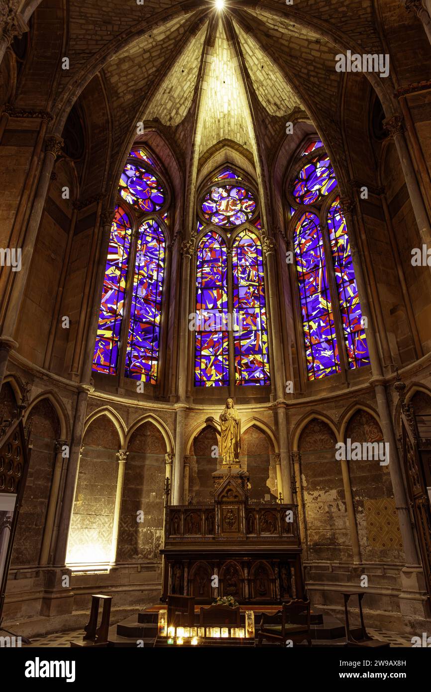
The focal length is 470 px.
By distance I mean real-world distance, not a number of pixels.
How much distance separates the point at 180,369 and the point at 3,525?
7.62m

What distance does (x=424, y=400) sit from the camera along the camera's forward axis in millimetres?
9719

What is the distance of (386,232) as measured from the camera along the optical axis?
12477mm

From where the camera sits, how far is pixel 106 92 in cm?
1438

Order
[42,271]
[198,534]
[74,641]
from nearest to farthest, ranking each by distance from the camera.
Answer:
[74,641] → [198,534] → [42,271]

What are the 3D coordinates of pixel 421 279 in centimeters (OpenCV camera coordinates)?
(480, -156, 1095)

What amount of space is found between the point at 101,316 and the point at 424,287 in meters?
8.57

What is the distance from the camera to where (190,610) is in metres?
6.26

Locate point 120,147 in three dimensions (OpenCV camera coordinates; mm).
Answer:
(-2912, -6108, 14406)

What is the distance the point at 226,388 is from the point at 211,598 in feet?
20.6

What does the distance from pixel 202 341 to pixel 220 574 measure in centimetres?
735

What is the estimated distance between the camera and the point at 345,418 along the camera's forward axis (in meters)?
11.8

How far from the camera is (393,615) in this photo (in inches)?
359

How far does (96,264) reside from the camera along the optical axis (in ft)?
41.5

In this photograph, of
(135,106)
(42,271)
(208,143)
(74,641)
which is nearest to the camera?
(74,641)

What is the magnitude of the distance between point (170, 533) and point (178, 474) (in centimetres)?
242

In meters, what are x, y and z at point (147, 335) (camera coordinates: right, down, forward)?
(-2.11, -0.31, 14.45)

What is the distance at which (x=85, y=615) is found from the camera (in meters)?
9.47

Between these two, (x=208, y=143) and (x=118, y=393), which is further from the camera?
(x=208, y=143)

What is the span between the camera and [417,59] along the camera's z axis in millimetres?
10859

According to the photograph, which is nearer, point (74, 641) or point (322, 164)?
point (74, 641)

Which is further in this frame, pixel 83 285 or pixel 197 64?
pixel 197 64

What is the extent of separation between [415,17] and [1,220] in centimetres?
1105
